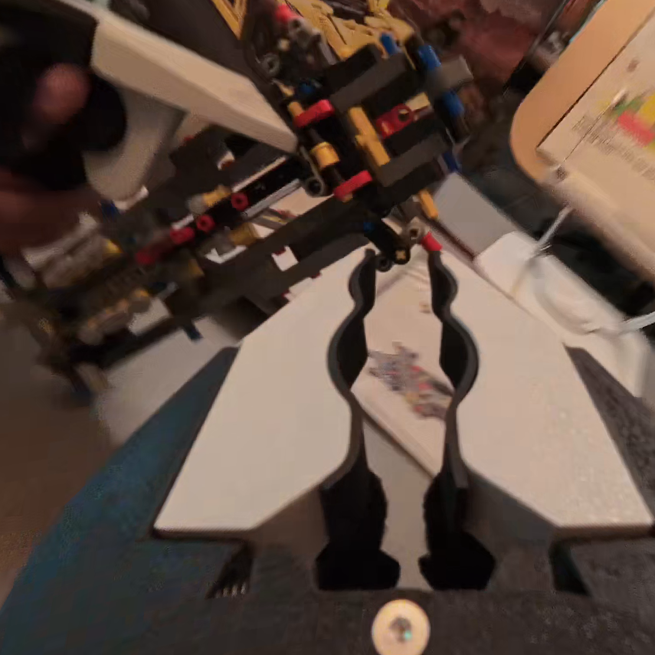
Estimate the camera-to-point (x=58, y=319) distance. 22.3 cm.
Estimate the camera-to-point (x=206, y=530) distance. 6.9 cm.
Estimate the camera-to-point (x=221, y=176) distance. 19.4 cm.
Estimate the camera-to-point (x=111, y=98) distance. 17.2 cm.
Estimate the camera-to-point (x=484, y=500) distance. 6.7 cm.
